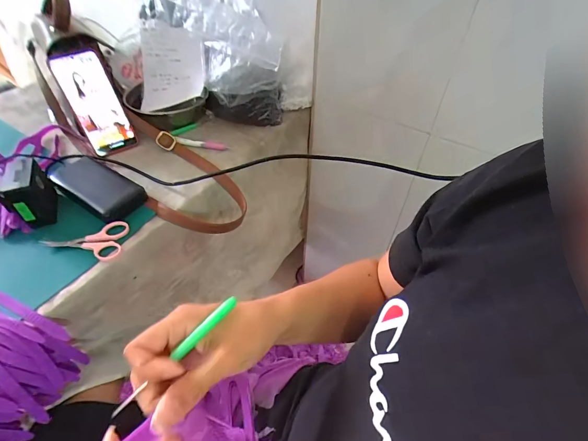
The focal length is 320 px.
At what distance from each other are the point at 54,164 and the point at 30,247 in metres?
0.154

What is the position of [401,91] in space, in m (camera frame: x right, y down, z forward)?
(0.181, -0.217, 0.535)

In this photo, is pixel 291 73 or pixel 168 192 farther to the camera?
pixel 291 73

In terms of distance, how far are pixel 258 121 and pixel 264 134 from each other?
0.027 meters

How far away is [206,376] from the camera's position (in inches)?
8.96

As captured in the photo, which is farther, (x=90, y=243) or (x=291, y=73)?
(x=291, y=73)

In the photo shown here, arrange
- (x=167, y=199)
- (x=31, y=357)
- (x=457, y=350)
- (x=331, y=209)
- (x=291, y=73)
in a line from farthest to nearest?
(x=331, y=209)
(x=291, y=73)
(x=167, y=199)
(x=31, y=357)
(x=457, y=350)

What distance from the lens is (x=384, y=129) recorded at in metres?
0.603

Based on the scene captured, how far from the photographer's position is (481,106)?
61.9 cm

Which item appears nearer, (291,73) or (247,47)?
(247,47)

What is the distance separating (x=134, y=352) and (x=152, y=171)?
1.294 feet

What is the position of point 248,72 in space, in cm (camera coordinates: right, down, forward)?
(-8.0, -26.0, 56.1)

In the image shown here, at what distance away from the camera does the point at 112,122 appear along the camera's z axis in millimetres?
565

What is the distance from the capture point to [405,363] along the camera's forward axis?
0.724 ft

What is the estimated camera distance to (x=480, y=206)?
0.773 ft

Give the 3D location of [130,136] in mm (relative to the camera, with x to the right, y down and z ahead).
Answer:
(-301, -154, 587)

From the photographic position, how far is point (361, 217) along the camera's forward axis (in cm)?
81.3

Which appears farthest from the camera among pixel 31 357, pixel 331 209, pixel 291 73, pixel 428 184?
pixel 331 209

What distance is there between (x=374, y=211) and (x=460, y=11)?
442 mm

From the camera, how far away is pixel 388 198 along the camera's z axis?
0.758 metres

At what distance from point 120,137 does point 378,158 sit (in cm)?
50.2

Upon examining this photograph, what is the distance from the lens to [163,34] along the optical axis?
0.634m

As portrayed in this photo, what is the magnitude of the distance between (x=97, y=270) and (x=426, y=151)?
626mm
